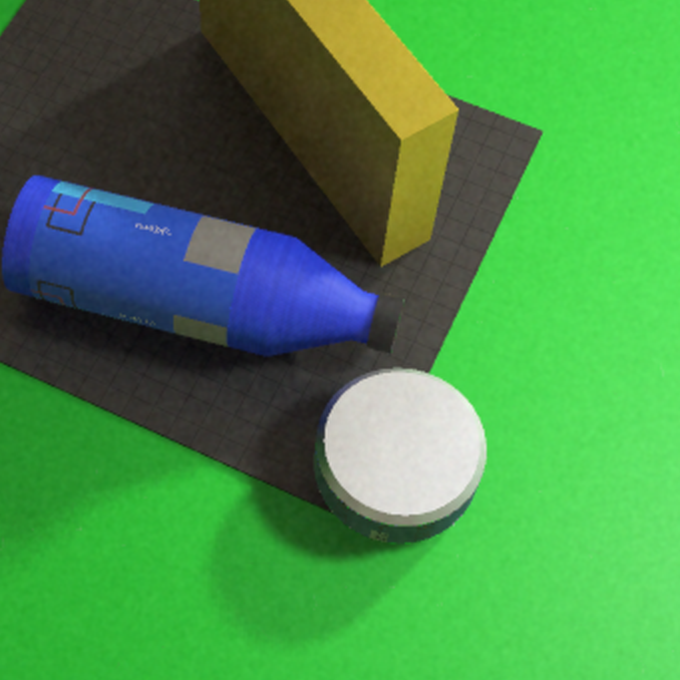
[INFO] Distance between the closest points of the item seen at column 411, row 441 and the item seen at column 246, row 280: 0.9 cm
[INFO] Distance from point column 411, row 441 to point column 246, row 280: 11.6 cm
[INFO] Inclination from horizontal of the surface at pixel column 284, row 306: 43°
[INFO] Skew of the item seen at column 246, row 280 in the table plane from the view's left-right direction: 14°
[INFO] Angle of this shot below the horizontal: 63°
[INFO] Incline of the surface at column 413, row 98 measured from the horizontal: 0°
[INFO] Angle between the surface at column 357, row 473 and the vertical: 90°
